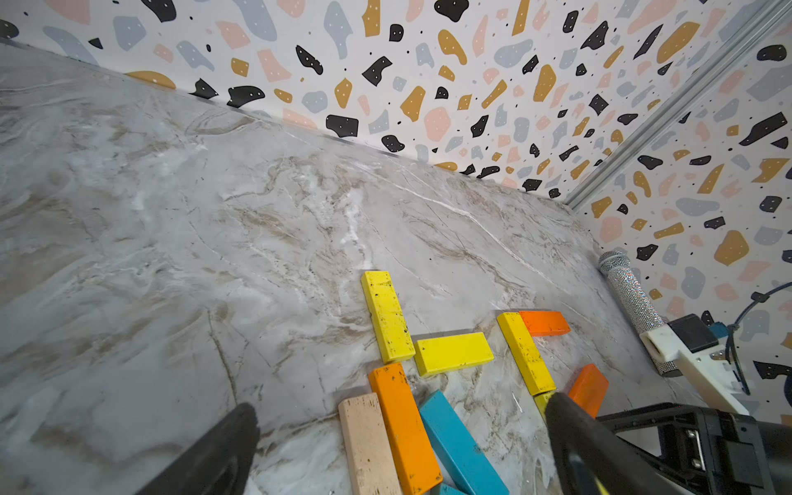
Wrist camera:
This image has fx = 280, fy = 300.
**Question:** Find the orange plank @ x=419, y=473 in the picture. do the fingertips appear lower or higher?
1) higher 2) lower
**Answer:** 1)

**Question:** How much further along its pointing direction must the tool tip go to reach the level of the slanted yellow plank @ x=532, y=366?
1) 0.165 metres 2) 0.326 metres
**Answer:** 1)

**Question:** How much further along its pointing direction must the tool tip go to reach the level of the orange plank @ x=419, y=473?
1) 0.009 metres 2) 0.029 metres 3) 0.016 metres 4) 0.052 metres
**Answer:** 4)

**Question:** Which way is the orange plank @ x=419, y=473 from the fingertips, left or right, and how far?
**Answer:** 0.020 metres right

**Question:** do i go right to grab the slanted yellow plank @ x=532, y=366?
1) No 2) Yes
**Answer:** 2)

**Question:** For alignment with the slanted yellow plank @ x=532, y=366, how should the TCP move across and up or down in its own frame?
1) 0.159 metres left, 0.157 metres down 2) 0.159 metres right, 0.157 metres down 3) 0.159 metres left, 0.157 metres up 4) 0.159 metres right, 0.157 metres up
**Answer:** 2)

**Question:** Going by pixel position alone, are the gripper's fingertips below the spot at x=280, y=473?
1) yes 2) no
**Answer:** 2)

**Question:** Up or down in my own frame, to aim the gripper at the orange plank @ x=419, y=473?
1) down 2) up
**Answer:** 1)

